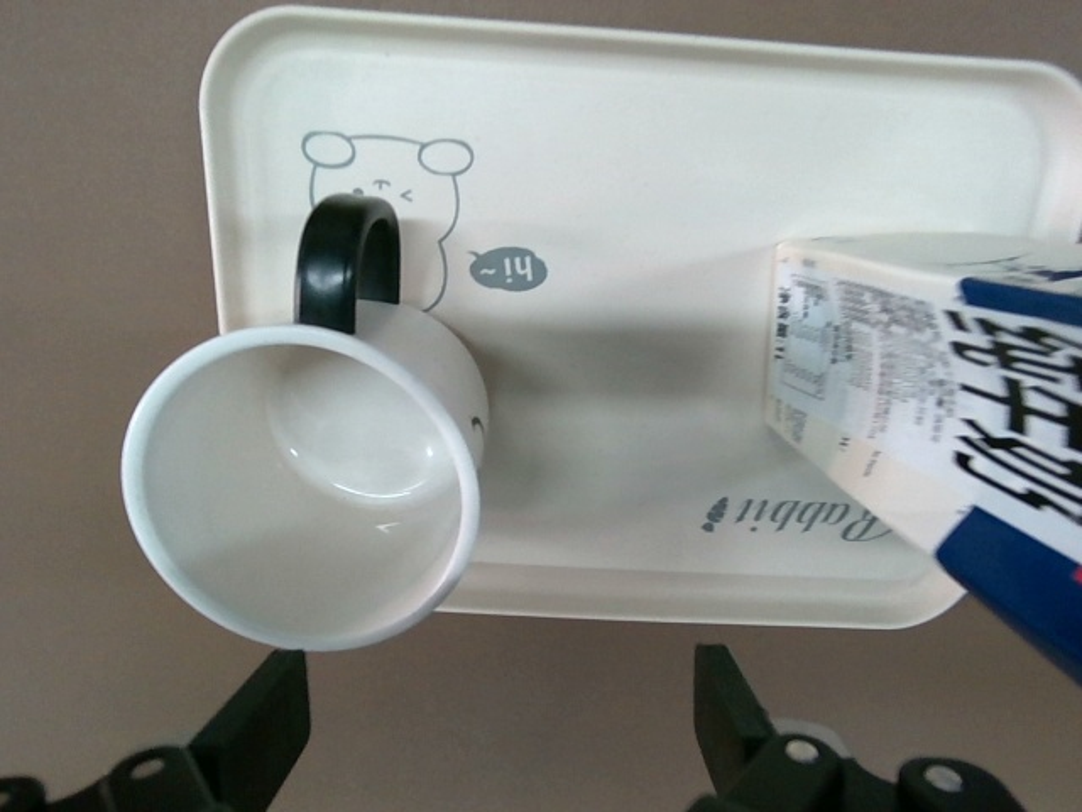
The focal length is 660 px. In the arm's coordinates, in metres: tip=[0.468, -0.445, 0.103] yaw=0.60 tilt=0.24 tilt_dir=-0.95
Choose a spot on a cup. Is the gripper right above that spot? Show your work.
Cup: at (301, 457)
Where the gripper would land: (518, 479)
Offset right in the image ≈ -0.086 m
Offset up in the image ≈ 0.012 m
Image right, in the arm's axes = (cos(yaw), sin(yaw)) = (cos(0.60), sin(0.60)) = (0.825, 0.565)
Image up, in the arm's axes = (-sin(yaw), cos(yaw)) = (-0.565, 0.825)
Move = offset right × image right + offset up × image up = -0.086 × (0.825, 0.565) + 0.012 × (-0.565, 0.825) = (-0.078, -0.039) m
Goal = tip + move = (0.468, -0.445) + (-0.078, -0.039) = (0.390, -0.484) m
Length of the move = √((-0.078)² + (-0.039)²) = 0.087 m
Lined up (within 0.02 m)? 0.087 ≥ 0.02, so no
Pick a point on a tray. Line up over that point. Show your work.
Tray: at (595, 186)
Where the gripper would land: (518, 479)
Offset right in the image ≈ 0.032 m
Offset up in the image ≈ 0.112 m
Image right, in the arm's axes = (cos(yaw), sin(yaw)) = (cos(0.60), sin(0.60)) = (0.825, 0.565)
Image up, in the arm's axes = (-sin(yaw), cos(yaw)) = (-0.565, 0.825)
Move = offset right × image right + offset up × image up = 0.032 × (0.825, 0.565) + 0.112 × (-0.565, 0.825) = (-0.037, 0.110) m
Goal = tip + move = (0.468, -0.445) + (-0.037, 0.110) = (0.431, -0.335) m
Length of the move = √((-0.037)² + 0.110²) = 0.116 m
Lined up already (within 0.02 m)? 0.116 ≥ 0.02, so no
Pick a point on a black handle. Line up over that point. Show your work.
Black handle: at (350, 249)
Where the gripper would land: (518, 479)
Offset right in the image ≈ -0.038 m
Offset up in the image ≈ 0.098 m
Image right, in the arm's axes = (cos(yaw), sin(yaw)) = (cos(0.60), sin(0.60)) = (0.825, 0.565)
Image up, in the arm's axes = (-sin(yaw), cos(yaw)) = (-0.565, 0.825)
Move = offset right × image right + offset up × image up = -0.038 × (0.825, 0.565) + 0.098 × (-0.565, 0.825) = (-0.087, 0.059) m
Goal = tip + move = (0.468, -0.445) + (-0.087, 0.059) = (0.381, -0.386) m
Length of the move = √((-0.087)² + 0.059²) = 0.105 m
Lined up already (within 0.02 m)? 0.105 ≥ 0.02, so no
